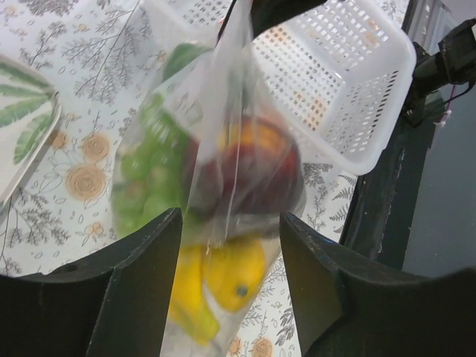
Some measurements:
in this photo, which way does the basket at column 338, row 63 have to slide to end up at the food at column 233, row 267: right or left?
left
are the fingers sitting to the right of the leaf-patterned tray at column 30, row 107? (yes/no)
yes
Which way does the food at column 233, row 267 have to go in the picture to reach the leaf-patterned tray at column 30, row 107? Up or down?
up
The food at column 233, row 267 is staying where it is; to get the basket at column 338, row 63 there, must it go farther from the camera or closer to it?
closer
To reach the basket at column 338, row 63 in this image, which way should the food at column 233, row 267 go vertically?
up
